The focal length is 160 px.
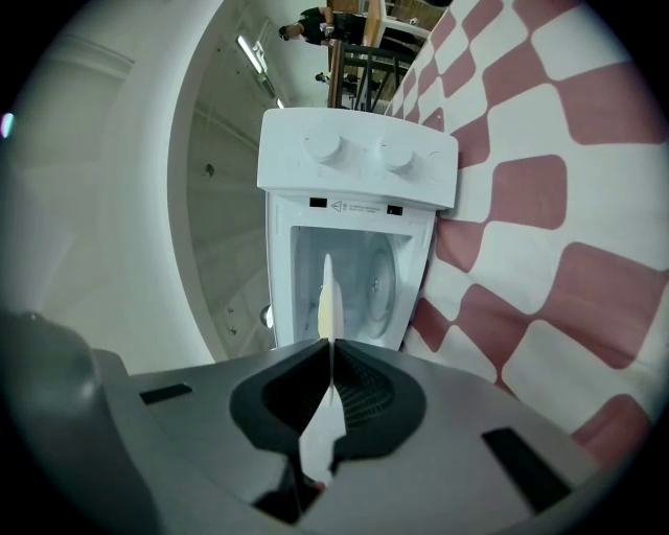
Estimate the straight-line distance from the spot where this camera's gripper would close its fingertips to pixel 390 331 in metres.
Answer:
0.214

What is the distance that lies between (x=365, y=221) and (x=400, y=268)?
111 millimetres

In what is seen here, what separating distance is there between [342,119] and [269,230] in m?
0.165

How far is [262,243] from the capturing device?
515.3cm

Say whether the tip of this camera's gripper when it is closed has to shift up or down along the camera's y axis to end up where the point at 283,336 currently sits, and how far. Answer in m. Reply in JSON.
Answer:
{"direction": "down", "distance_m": 0.079}

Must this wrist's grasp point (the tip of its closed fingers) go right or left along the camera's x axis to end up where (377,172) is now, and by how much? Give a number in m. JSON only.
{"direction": "right", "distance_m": 0.054}

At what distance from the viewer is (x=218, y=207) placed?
288.0 centimetres

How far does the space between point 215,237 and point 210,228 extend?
25.9cm

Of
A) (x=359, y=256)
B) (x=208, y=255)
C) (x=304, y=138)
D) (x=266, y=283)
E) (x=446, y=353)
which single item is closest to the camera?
(x=304, y=138)

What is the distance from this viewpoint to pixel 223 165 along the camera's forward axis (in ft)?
8.765

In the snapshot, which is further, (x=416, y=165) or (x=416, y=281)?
(x=416, y=281)

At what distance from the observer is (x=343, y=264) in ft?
1.646

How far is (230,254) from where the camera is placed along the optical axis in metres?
3.483

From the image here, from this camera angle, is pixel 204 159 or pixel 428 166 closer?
pixel 428 166

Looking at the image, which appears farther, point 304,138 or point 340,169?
point 340,169

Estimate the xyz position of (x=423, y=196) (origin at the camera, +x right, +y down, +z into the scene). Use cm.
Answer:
(10.6, -8.1, 16.7)

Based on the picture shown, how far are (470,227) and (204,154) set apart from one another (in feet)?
12.360

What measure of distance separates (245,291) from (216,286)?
117.4 centimetres

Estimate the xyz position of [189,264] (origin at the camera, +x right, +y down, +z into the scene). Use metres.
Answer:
(-1.258, 0.006, 1.075)

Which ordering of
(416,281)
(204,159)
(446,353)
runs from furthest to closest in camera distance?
(204,159) → (416,281) → (446,353)

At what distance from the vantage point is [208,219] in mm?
2625

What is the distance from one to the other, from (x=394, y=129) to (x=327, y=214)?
0.133 meters

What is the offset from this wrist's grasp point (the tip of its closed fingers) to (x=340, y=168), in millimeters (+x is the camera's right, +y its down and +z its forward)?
(12, -157, 50)

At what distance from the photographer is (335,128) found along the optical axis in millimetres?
140

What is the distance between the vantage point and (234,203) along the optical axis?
341.6cm

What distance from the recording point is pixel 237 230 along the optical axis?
3711 mm

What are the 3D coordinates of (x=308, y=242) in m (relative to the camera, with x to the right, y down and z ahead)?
(-0.078, -0.063, 0.457)
